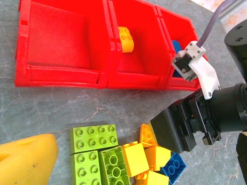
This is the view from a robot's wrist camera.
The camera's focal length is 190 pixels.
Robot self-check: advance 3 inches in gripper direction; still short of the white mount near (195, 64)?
yes
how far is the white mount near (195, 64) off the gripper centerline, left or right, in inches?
2.6 to the right
